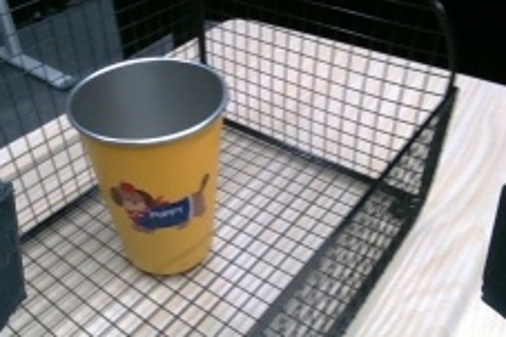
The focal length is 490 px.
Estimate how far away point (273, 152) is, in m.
0.407
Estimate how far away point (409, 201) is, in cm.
34.1
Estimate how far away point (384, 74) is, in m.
0.519
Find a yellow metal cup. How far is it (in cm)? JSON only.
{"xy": [157, 168], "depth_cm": 23.7}
